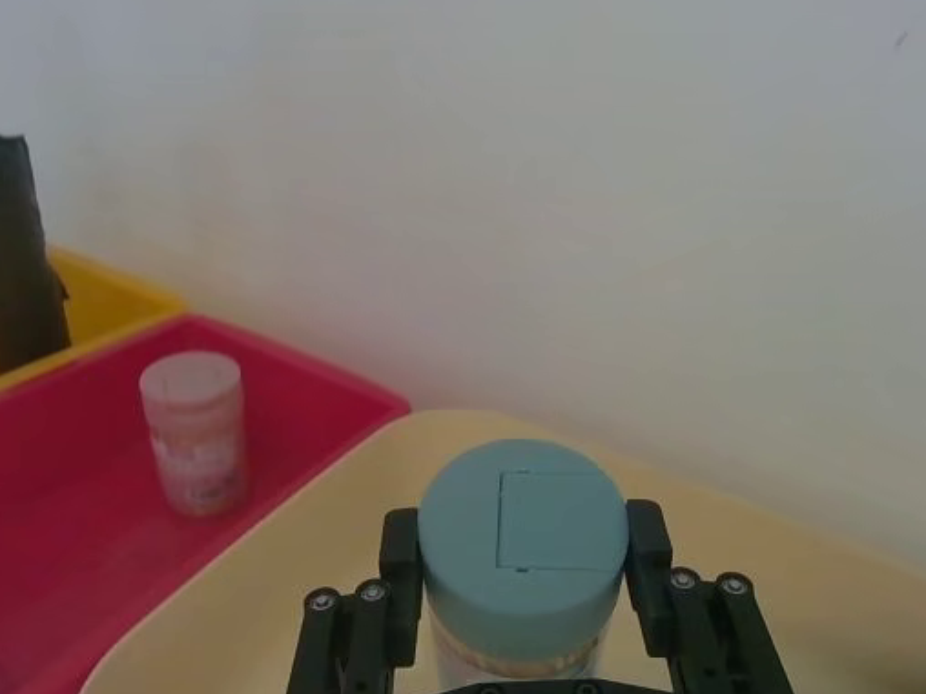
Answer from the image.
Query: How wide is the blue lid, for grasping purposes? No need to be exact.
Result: About 2 in.
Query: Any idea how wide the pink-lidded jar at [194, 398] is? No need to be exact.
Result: About 2 in.
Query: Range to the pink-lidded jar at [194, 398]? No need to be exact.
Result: About 14 in.
